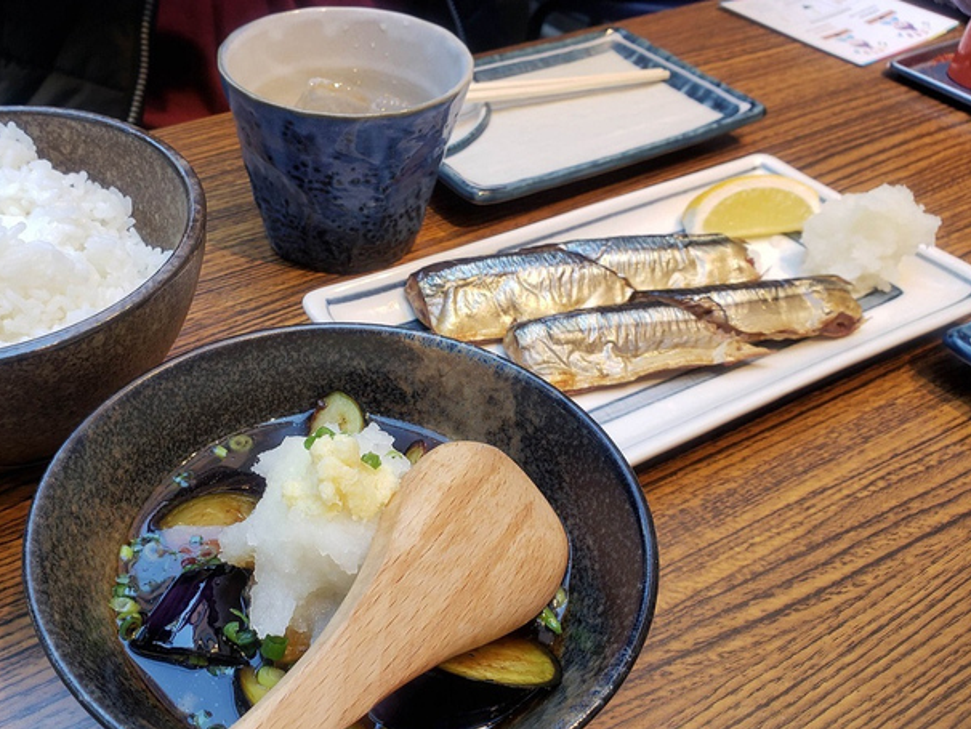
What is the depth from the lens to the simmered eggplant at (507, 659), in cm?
27.8
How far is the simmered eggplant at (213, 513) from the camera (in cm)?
31.4
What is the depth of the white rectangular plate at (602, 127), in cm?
51.7
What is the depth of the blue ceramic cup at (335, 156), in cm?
42.1
